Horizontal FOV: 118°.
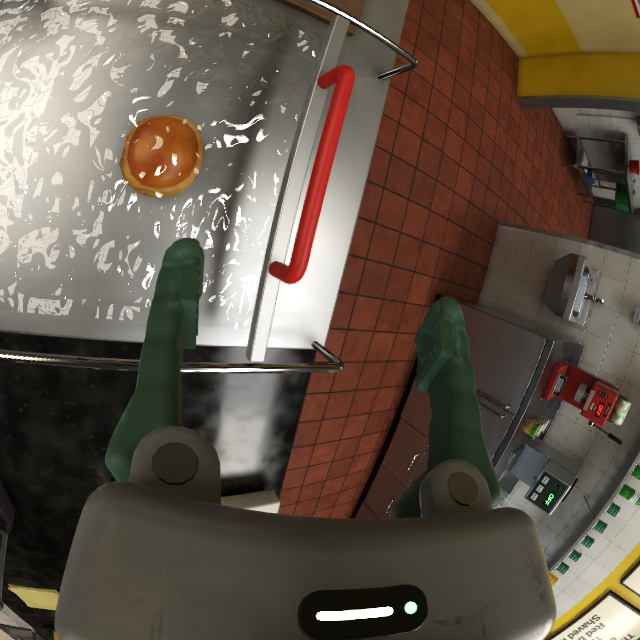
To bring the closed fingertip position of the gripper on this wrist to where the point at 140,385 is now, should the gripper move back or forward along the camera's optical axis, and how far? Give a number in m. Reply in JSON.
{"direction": "back", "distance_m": 0.071}

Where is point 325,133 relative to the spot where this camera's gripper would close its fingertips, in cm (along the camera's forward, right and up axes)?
(6.5, 0.5, 12.6)

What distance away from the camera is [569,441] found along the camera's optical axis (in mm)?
1548

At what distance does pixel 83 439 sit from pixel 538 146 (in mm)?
3736

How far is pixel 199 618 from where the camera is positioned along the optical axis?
2.3 centimetres

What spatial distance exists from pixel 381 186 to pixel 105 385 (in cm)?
154.2

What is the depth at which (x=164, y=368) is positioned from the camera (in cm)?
7.0

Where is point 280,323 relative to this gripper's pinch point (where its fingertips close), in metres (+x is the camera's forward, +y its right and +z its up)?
(0.241, -0.048, -0.016)

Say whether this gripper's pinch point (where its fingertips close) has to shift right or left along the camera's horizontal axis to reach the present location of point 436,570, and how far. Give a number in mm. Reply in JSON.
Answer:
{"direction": "right", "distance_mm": 19}

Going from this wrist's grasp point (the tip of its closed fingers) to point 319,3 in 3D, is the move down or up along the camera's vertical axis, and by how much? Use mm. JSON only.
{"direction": "up", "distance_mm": 297}

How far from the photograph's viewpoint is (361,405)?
6.538ft

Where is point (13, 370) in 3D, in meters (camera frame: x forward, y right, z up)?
(0.259, -0.400, -0.066)

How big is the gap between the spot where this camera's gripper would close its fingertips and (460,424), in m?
0.08

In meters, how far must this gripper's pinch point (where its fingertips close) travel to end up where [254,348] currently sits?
0.16

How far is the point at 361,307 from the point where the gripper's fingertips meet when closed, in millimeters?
1591

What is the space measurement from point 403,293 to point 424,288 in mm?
194

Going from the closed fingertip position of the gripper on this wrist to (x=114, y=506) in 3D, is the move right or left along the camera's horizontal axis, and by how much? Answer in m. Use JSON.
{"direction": "left", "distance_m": 0.028}

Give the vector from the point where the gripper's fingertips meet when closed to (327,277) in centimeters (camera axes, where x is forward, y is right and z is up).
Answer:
(25.3, 1.0, 4.2)

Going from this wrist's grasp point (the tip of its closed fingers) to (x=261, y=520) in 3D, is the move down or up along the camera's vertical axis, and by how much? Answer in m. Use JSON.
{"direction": "down", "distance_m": 0.041}

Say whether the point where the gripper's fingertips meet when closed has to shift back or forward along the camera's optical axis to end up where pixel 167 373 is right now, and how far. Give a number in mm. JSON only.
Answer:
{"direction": "back", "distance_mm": 65}
